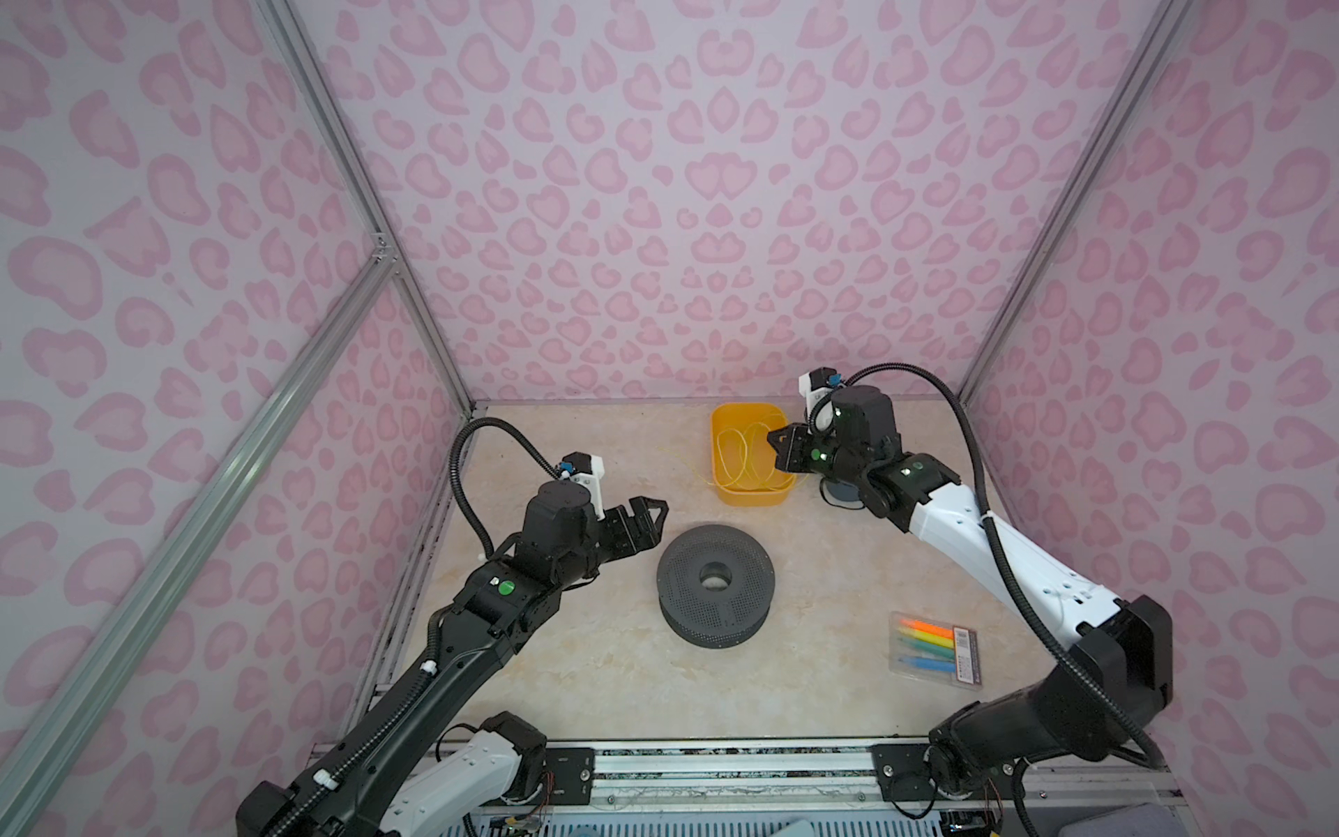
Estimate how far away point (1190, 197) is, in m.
0.711
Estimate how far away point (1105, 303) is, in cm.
86.1
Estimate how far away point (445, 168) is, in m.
0.869
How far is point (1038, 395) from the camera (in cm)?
102.6
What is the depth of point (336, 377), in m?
0.838
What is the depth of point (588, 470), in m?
0.677
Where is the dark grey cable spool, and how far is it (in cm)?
(715, 591), 86.2 cm
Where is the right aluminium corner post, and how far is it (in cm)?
(1170, 17), 70.0 cm
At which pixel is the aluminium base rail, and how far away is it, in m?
(774, 770), 0.763 m
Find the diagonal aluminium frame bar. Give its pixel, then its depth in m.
(160, 564), 0.537 m
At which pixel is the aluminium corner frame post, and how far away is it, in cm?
(334, 127), 78.7 cm
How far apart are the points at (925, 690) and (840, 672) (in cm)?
13.5
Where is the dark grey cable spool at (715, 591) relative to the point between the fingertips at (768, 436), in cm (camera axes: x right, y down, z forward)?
-8.0, 25.6, 5.5
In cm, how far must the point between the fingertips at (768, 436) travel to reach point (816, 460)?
13.0
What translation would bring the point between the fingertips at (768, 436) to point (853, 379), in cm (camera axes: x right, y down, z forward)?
9.7, -7.5, -10.9
